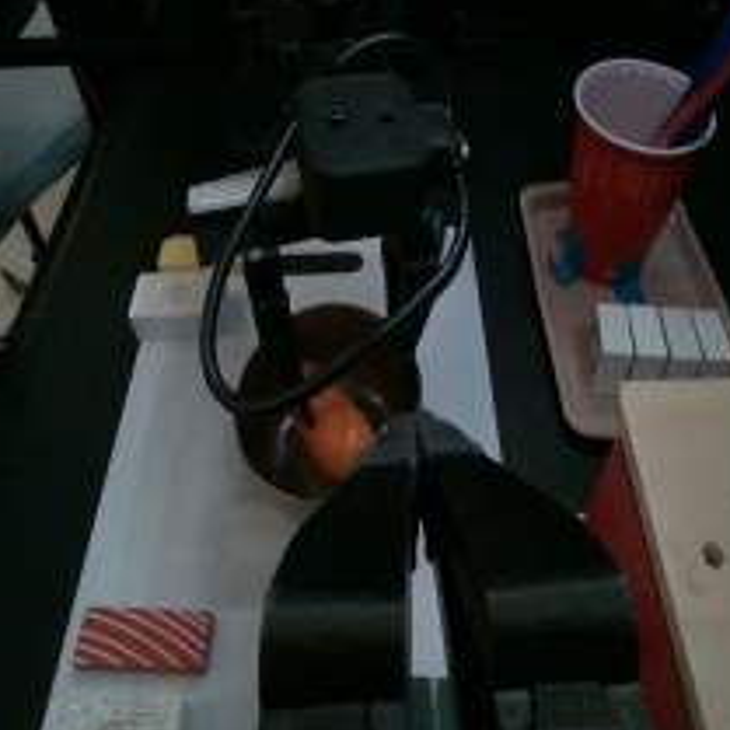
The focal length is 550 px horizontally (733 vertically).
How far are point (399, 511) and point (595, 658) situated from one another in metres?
0.036

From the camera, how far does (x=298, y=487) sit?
361 mm

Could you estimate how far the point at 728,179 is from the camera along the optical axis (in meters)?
0.525

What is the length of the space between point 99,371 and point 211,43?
14.79 inches

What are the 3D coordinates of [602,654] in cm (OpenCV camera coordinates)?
(3.1, 2.8, 7.0)

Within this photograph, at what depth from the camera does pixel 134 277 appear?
483mm

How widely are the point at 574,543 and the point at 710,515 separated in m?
0.194

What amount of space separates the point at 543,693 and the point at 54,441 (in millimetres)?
408

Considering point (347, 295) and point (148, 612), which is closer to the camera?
point (148, 612)

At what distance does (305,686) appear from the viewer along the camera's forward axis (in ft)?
0.234

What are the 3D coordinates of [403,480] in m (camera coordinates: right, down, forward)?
(0.007, 0.016, 0.105)

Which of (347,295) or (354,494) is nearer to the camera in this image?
(354,494)

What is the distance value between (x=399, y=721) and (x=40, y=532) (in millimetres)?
364

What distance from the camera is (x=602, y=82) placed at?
16.53 inches

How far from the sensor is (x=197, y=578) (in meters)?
0.340

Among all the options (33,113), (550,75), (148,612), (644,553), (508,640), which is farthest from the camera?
(33,113)

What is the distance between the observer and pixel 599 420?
0.380 metres

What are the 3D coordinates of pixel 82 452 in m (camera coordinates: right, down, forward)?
(-0.199, 0.046, 0.392)

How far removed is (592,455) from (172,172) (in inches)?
17.39

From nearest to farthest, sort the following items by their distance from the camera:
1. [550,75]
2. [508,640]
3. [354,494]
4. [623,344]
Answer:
[508,640], [354,494], [623,344], [550,75]

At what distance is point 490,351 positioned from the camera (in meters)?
0.425

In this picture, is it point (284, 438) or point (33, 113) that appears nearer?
point (284, 438)

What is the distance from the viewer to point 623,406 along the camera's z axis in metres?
0.264
